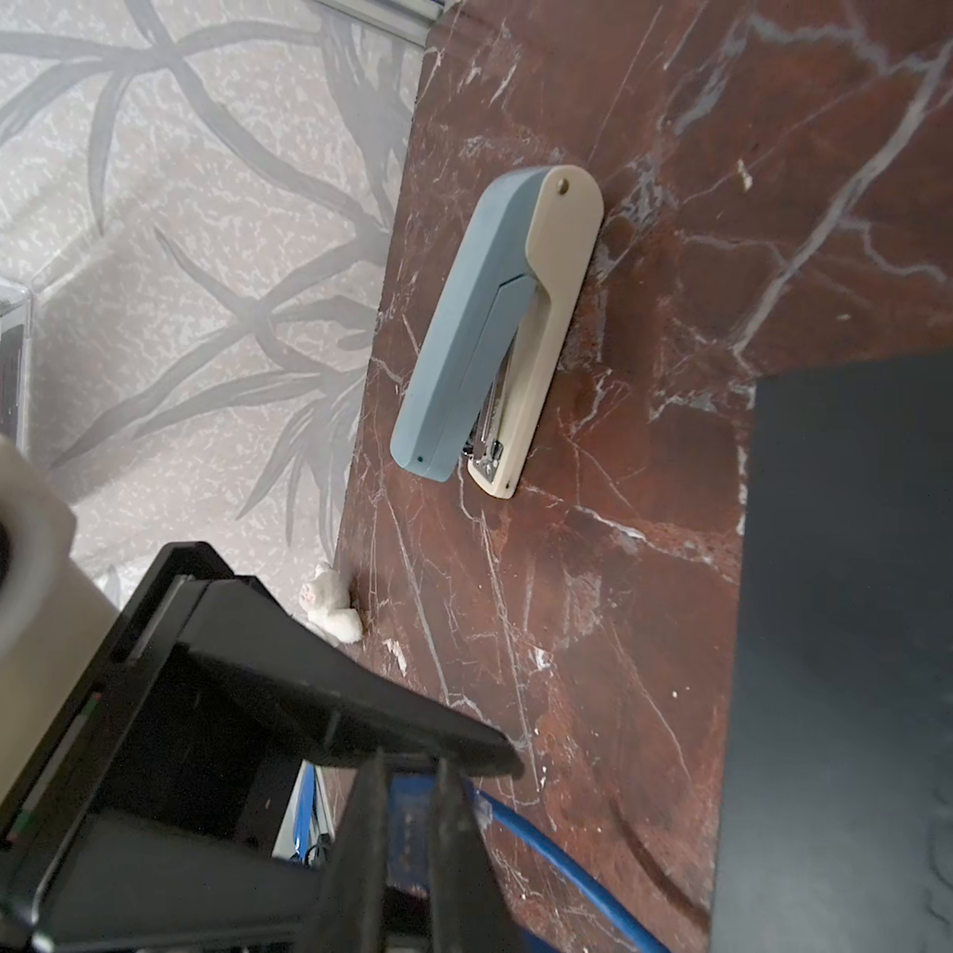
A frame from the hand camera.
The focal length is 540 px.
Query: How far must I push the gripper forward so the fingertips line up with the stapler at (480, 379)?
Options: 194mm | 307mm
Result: 194mm
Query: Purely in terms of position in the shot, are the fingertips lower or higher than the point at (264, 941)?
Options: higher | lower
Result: higher
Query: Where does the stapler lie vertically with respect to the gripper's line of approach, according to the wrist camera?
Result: 10mm up
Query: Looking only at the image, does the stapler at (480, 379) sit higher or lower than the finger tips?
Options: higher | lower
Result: higher
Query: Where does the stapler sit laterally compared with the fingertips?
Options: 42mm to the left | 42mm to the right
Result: 42mm to the right
